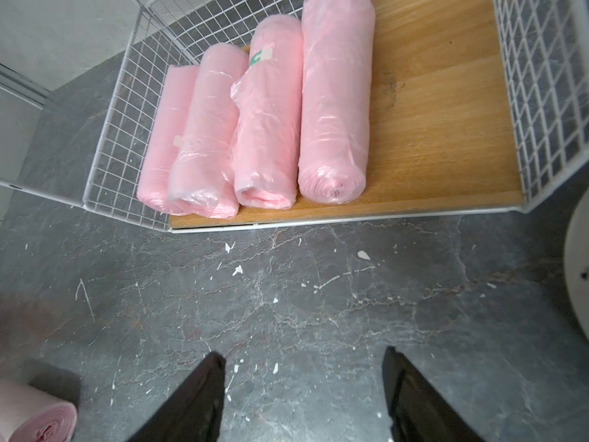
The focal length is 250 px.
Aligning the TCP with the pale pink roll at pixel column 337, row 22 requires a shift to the right.
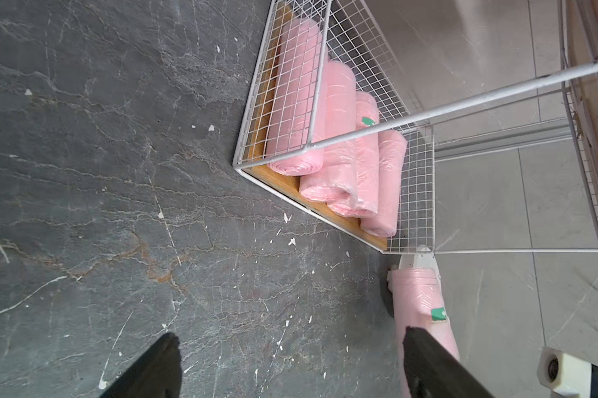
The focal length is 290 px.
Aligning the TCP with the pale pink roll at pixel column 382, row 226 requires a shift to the right.
